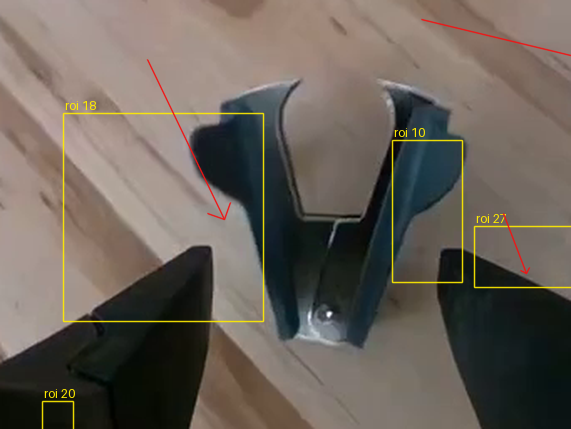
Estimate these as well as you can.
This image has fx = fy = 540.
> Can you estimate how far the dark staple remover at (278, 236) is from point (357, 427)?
Best guess: 1.8 inches.
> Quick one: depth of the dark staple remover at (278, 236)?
Looks like 4.5 inches.
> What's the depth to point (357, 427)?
4.8 inches, roughly.
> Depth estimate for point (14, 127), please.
The camera is 6.1 inches from point (14, 127).
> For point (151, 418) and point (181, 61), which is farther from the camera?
That's point (181, 61).
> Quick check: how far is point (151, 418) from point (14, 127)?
That's roughly 4.6 inches.
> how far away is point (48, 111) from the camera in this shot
Point (48, 111) sits about 6.1 inches away.
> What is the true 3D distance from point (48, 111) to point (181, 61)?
Around 1.6 inches.
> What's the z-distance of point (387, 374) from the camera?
It's 4.9 inches away.
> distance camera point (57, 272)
About 5.6 inches from the camera.
